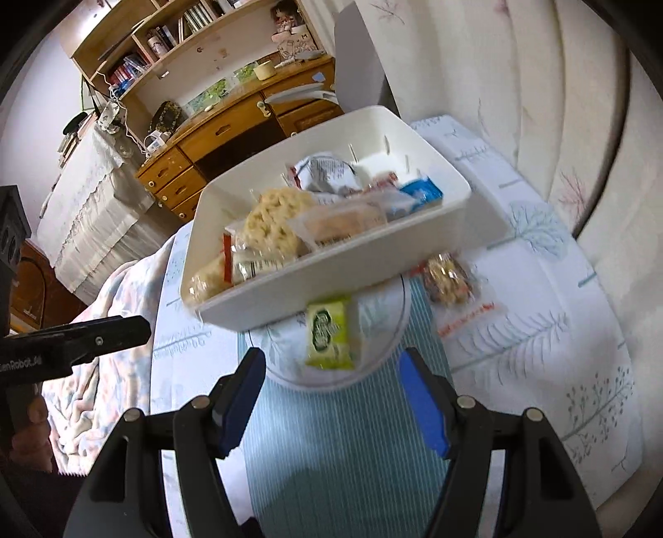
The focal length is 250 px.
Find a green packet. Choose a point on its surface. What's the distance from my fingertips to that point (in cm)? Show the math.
Where the fingertips would meet: pixel (335, 355), depth ≈ 12.9 cm
Green packet: pixel (327, 331), depth ≈ 24.5 cm
Ahead = object depth − fingertip depth = 24.5 − 12.9 = 11.6 cm
Right of the fingertips ≈ -0.6 cm
Down from the fingertips ≈ 0.9 cm
Total distance = √(ahead² + right² + down²) = √(11.6² + (-0.6)² + 0.9²) = 11.7 cm
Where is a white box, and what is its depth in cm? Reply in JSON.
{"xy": [385, 144], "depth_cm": 35.4}
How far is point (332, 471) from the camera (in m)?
0.19
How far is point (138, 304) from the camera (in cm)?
63.4
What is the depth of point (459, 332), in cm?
21.7
